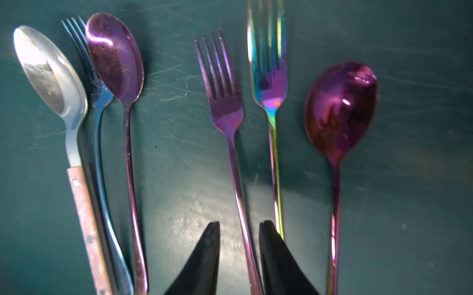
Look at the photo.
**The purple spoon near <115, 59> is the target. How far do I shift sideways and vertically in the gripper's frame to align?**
left by 8.7 cm, then up by 8.5 cm

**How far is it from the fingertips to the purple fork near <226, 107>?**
about 8.0 cm

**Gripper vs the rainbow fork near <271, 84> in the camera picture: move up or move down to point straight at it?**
up

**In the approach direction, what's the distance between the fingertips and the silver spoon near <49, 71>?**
about 6.5 cm

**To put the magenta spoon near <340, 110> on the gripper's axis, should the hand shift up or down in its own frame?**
up

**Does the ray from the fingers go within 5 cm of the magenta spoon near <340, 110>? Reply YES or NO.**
NO

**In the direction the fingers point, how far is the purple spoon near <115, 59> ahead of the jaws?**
about 6.1 cm

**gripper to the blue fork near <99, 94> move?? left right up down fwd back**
left by 11.4 cm, then up by 6.1 cm, then forward by 7.1 cm

